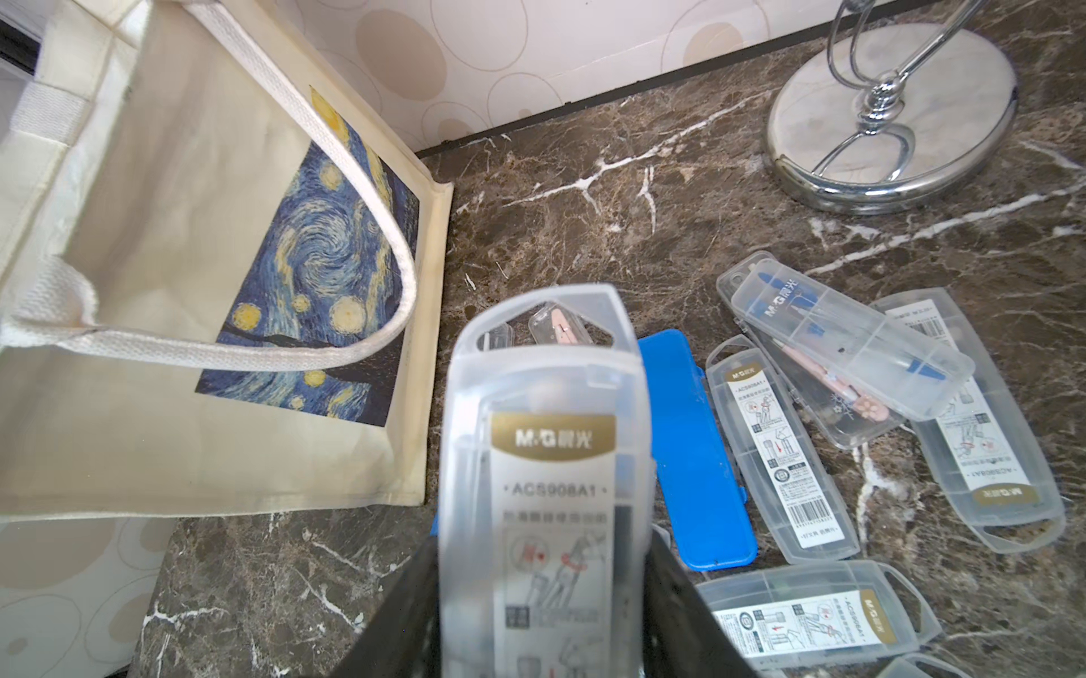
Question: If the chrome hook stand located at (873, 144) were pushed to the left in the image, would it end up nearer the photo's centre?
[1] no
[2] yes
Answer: 2

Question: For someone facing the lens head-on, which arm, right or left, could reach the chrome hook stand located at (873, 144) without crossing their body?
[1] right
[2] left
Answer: 2

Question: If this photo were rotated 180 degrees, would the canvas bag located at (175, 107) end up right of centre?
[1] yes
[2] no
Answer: 1

